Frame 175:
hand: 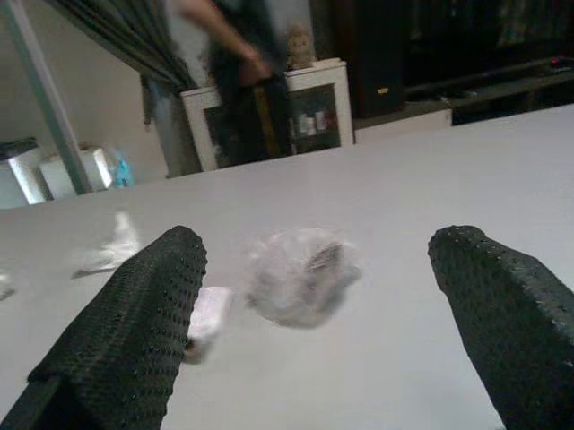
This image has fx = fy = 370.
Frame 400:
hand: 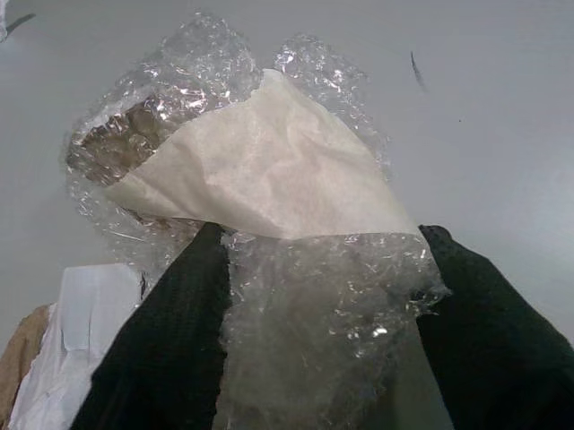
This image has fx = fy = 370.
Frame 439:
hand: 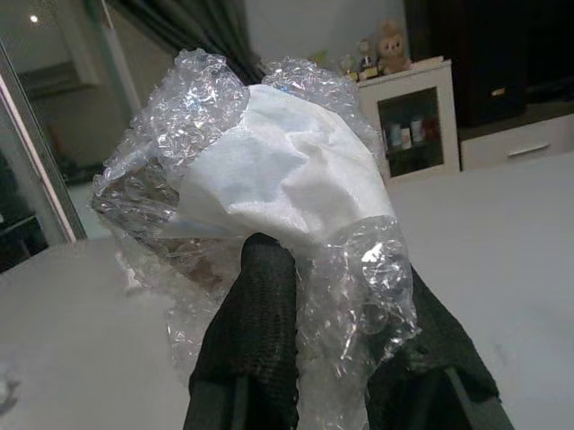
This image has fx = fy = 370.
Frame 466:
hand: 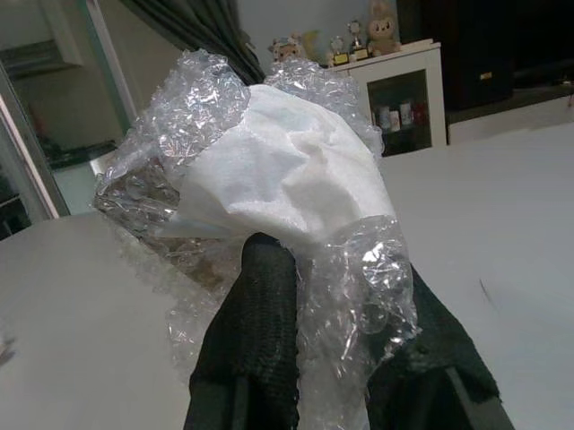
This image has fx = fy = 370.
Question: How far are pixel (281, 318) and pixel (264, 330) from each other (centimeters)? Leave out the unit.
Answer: 0.4

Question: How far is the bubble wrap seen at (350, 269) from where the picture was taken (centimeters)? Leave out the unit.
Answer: 7.0

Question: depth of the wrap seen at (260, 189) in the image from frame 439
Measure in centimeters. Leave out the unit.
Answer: 8.9

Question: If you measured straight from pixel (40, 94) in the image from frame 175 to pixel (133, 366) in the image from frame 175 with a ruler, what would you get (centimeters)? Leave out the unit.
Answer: 152.7

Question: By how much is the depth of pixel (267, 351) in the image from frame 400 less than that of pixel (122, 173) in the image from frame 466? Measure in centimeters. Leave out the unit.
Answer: 2.7

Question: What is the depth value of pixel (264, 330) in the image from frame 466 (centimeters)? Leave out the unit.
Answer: 6.1

